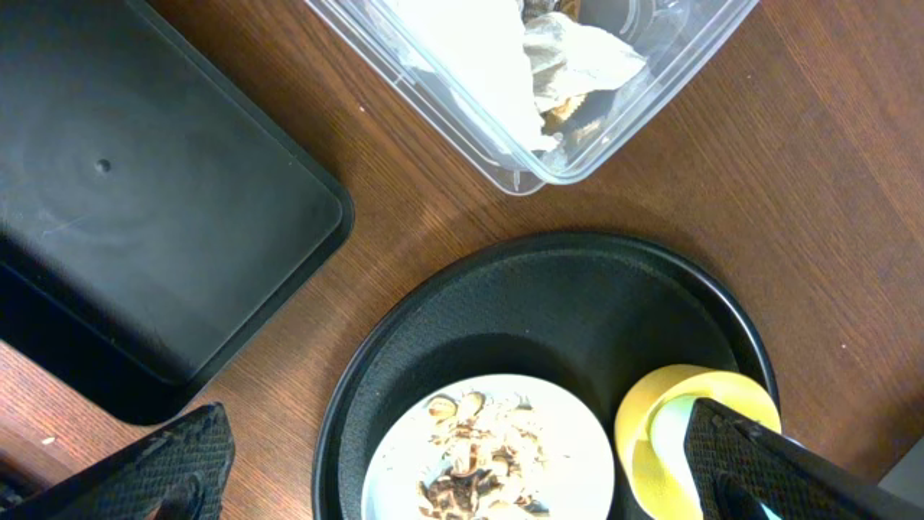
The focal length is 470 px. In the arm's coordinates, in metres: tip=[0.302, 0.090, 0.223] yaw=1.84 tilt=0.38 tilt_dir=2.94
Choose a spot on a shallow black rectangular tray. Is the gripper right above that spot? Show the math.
Shallow black rectangular tray: at (178, 217)
Going straight down, the gripper lands at: (402, 270)
Offset right in the image ≈ -0.139 m
Offset up in the image ≈ 0.036 m
Image right, in the arm's axes = (cos(yaw), sin(yaw)) = (cos(1.84), sin(1.84)) = (-0.266, 0.964)
Image up, in the arm's axes = (-sin(yaw), cos(yaw)) = (-0.964, -0.266)
Move = offset right · image right + offset up · image up = -0.139 · (-0.266, 0.964) + 0.036 · (-0.964, -0.266) = (0.002, -0.144) m
New position = tip + move = (0.302, 0.090) + (0.002, -0.144) = (0.304, -0.054) m
Distance to move = √(0.002² + (-0.144)²) = 0.144 m
Lined up (within 0.02 m)? 0.144 ≥ 0.02, so no
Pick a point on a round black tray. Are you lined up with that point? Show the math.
Round black tray: at (575, 309)
Going straight down, the gripper lands at: (402, 270)
Offset right in the image ≈ 0.126 m
Offset up in the image ≈ -0.031 m
Image right, in the arm's axes = (cos(yaw), sin(yaw)) = (cos(1.84), sin(1.84)) = (-0.266, 0.964)
Image up, in the arm's axes = (-sin(yaw), cos(yaw)) = (-0.964, -0.266)
Move = offset right · image right + offset up · image up = 0.126 · (-0.266, 0.964) + (-0.031) · (-0.964, -0.266) = (-0.004, 0.130) m
New position = tip + move = (0.302, 0.090) + (-0.004, 0.130) = (0.298, 0.220) m
Distance to move = √((-0.004)² + 0.130²) = 0.130 m
Lined up (within 0.02 m)? 0.130 ≥ 0.02, so no
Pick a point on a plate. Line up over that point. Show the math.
Plate: at (575, 491)
Going straight down, the gripper lands at: (402, 270)
Offset right in the image ≈ 0.132 m
Offset up in the image ≈ -0.175 m
Image right, in the arm's axes = (cos(yaw), sin(yaw)) = (cos(1.84), sin(1.84)) = (-0.266, 0.964)
Image up, in the arm's axes = (-sin(yaw), cos(yaw)) = (-0.964, -0.266)
Move = offset right · image right + offset up · image up = 0.132 · (-0.266, 0.964) + (-0.175) · (-0.964, -0.266) = (0.134, 0.174) m
New position = tip + move = (0.302, 0.090) + (0.134, 0.174) = (0.436, 0.264) m
Distance to move = √(0.134² + 0.174²) = 0.220 m
Lined up to begin with (within 0.02 m)? 0.220 ≥ 0.02, so no
